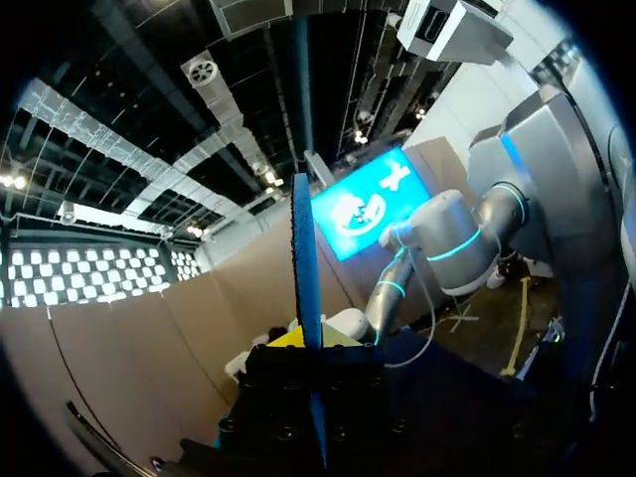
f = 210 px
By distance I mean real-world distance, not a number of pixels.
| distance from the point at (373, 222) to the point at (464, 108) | 2.1 meters. |
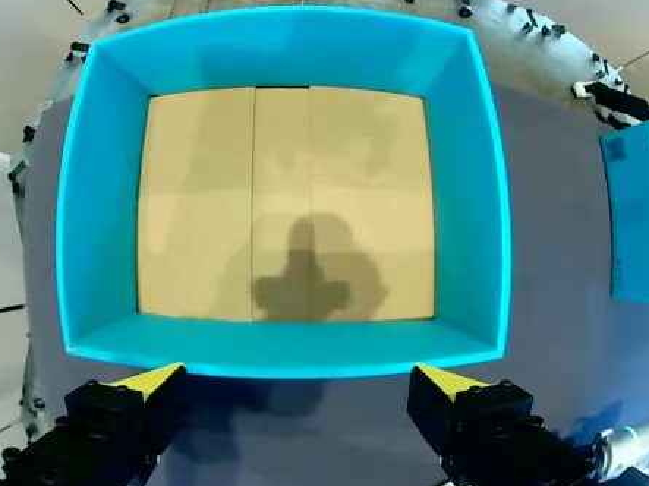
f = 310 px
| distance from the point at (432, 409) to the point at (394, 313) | 0.3 meters. |
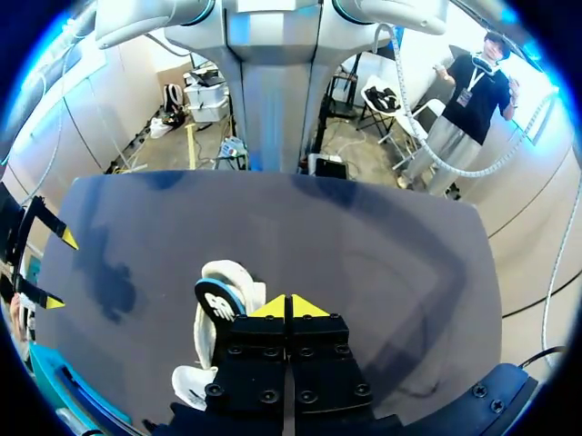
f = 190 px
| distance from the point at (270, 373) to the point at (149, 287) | 0.4 meters. |
